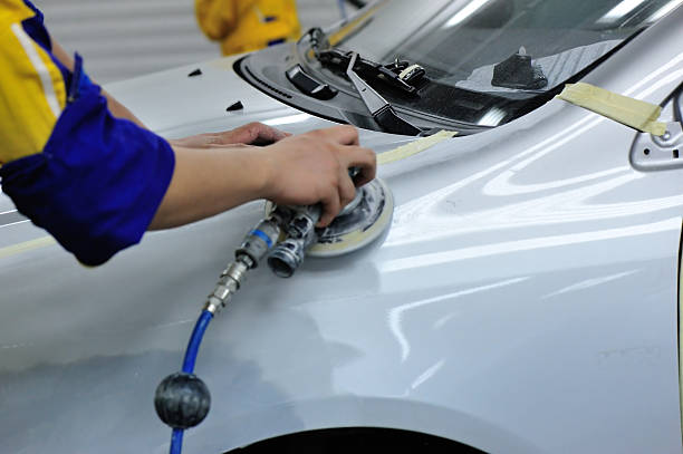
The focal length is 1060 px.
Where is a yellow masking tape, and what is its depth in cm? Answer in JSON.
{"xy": [615, 107], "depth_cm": 148.3}
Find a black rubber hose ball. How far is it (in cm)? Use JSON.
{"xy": [182, 401], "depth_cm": 123.9}
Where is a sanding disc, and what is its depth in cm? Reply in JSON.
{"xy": [357, 222], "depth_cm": 145.2}
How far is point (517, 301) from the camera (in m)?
1.397
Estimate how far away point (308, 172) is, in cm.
136.0
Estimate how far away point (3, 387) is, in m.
1.411
